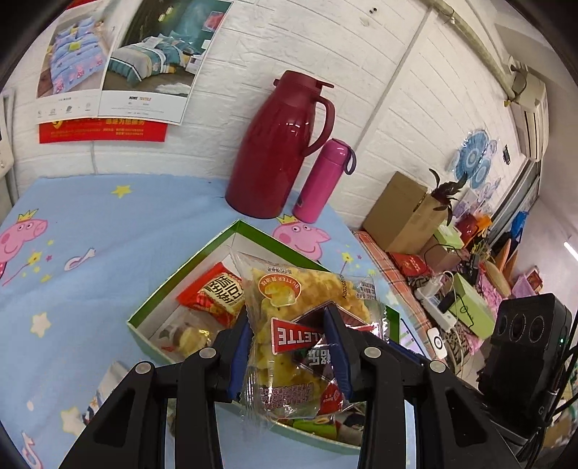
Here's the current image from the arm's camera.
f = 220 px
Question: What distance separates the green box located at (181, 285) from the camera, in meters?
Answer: 0.226 m.

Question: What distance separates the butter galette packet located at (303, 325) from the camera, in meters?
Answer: 0.109 m.

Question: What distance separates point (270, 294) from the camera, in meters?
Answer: 0.114 m.

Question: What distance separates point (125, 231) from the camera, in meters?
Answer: 0.286 m.

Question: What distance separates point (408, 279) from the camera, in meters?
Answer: 0.642 m.

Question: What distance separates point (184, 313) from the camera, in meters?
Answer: 0.214 m.

